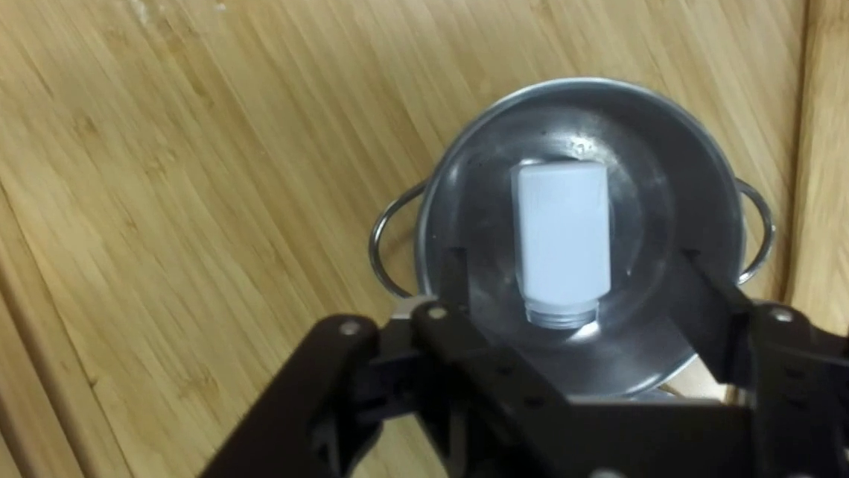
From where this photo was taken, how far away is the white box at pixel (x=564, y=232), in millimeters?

200 mm.

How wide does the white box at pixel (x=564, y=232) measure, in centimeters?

3 cm.

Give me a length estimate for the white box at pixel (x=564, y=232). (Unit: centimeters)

7 cm.

